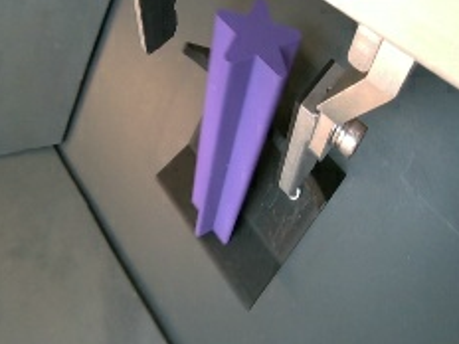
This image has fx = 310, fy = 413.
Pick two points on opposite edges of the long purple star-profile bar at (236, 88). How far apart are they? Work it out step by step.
Physical size: about 14.7 cm
Edge pixels: (195, 205), (266, 6)
Size in pixels = sqrt((266 - 195)^2 + (205 - 6)^2) = 211 px
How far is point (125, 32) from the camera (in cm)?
34.0
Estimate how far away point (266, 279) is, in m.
0.254
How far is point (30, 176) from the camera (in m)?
0.407
